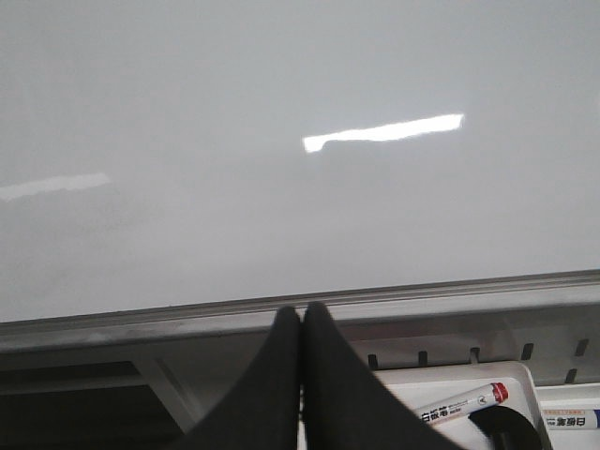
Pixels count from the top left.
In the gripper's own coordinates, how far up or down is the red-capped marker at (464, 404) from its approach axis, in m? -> 0.207 down
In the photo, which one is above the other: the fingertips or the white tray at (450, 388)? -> the fingertips
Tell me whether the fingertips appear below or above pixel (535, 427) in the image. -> above
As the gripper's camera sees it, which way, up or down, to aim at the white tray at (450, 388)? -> down
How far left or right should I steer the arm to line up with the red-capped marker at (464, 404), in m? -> 0.134 right
